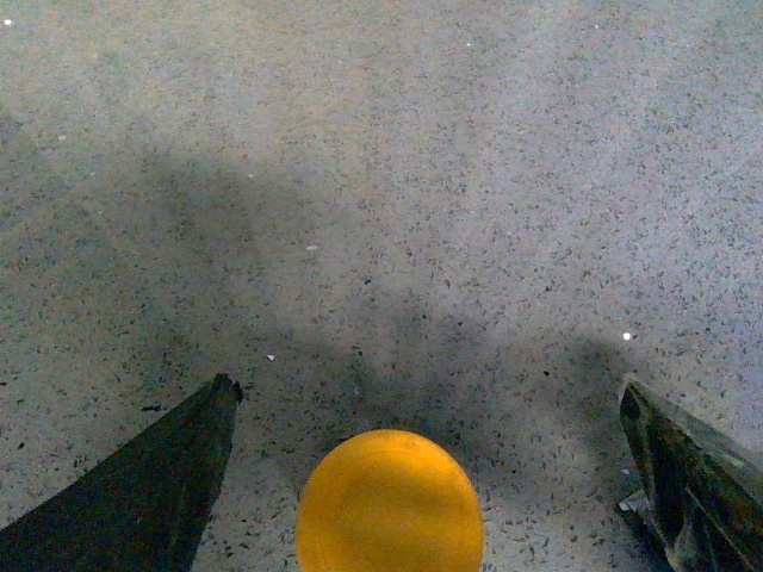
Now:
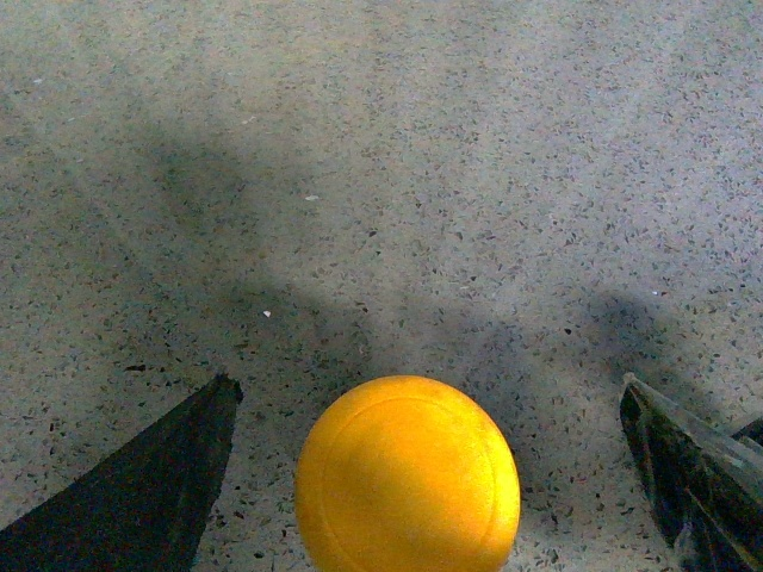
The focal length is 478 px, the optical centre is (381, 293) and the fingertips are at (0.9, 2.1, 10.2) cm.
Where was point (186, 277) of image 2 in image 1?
[197, 322]
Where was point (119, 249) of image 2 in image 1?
[136, 297]
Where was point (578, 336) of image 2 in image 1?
[555, 378]
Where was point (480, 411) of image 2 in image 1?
[450, 460]
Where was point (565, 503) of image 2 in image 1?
[542, 535]
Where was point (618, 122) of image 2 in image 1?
[595, 173]
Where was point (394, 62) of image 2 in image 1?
[388, 117]
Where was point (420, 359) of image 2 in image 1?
[410, 400]
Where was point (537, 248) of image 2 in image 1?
[518, 294]
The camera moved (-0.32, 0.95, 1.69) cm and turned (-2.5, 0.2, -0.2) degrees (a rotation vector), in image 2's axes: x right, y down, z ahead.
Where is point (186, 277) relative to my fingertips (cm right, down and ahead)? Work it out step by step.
Match in image 1: (197, 322)
Lens distortion: small, but the parallax is too slight for a reliable depth
Depth by eye ≈ 17.7 cm
Right of the camera = (x - centre x) * depth / focal length = (186 - 381) * 17.7 / 478 = -7.2 cm
Down from the camera = (y - centre y) * depth / focal length = (277 - 293) * 17.7 / 478 = -0.6 cm
Offset = (right, down, depth) - fingertips = (-7.2, -0.6, 17.7) - (0.9, 2.1, 10.2) = (-8.1, -2.7, 7.5) cm
If I closed now, would that point be between the fingertips? no
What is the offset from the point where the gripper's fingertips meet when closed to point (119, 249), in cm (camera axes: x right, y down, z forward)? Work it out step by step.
Match in image 1: (136, 297)
Lens distortion: small
With the camera's turn undone = (136, 297) rotated by (2.5, -0.2, 0.2) degrees = (134, 275)
Shift in y = 275 - 249 = 26 px
Pixels from centre = 275 - 293 = -18 px
Depth = (focal length * move down - pixels from centre * move ahead) / shift = (478 * 0.95 - (-18) * 1.69) / 26 = (454.1 - (-30.42)) / 26 = 484.52 / 26 = 18.6 cm
Right of the camera = (x - centre x) * depth / focal length = (119 - 381) * 18.6 / 478 = -10.2 cm
Down from the camera = (y - centre y) * depth / focal length = (249 - 293) * 18.6 / 478 = -1.7 cm
Offset = (right, down, depth) - fingertips = (-10.2, -1.7, 18.6) - (0.9, 2.1, 10.2) = (-11.1, -3.8, 8.4) cm
If I closed now, would that point be between the fingertips? no
